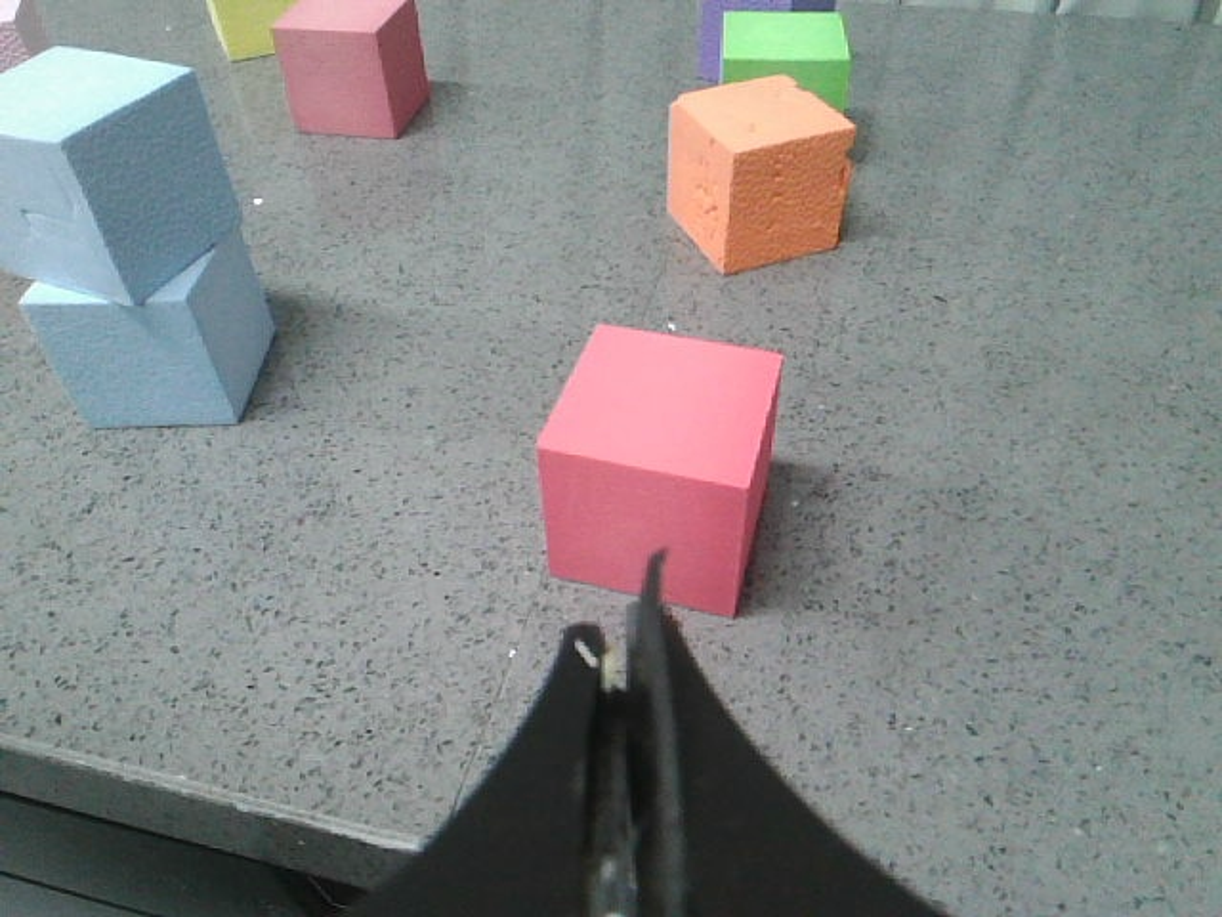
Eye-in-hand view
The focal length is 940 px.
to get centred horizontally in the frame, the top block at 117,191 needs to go right.
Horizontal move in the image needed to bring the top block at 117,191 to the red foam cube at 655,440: right.
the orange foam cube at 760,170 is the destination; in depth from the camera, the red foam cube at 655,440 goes farther
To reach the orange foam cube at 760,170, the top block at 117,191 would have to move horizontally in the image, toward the right.
